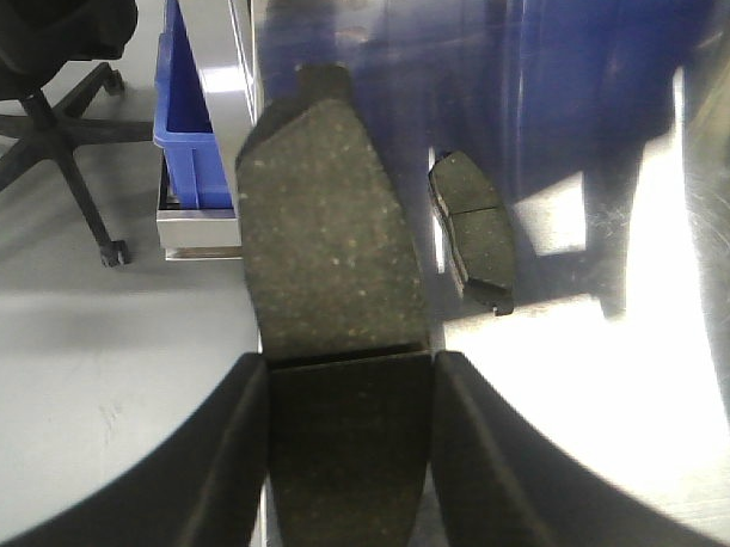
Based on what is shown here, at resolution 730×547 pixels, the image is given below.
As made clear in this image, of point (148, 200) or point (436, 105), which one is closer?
point (436, 105)

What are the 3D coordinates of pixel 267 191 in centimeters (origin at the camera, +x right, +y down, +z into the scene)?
(-2.0, -1.7, 11.8)

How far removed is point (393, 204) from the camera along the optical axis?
0.392 feet

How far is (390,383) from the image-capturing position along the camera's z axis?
128 millimetres

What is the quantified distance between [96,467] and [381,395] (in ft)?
3.518

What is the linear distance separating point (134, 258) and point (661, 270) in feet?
3.742

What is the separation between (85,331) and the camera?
1.170m

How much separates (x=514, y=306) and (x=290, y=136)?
0.225m

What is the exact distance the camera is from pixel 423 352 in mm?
124

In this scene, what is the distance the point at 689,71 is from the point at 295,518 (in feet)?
1.416

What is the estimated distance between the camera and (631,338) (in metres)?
0.306

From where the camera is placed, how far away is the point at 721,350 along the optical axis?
0.993 feet

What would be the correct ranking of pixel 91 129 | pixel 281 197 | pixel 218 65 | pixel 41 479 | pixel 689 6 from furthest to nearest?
pixel 91 129
pixel 41 479
pixel 218 65
pixel 689 6
pixel 281 197

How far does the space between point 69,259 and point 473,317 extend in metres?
1.170

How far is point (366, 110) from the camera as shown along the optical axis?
0.403 meters

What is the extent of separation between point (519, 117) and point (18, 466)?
105.5 cm

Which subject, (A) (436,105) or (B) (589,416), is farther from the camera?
(A) (436,105)

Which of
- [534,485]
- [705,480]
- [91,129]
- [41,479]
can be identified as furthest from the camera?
[91,129]

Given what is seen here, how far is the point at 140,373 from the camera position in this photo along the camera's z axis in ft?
3.695

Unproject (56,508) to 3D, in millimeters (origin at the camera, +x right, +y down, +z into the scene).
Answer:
(-520, 395, 1008)

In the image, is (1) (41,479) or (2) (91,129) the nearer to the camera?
(1) (41,479)

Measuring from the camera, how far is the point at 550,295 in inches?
12.52

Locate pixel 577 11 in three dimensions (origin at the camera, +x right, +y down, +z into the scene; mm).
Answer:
(169, -209, 465)
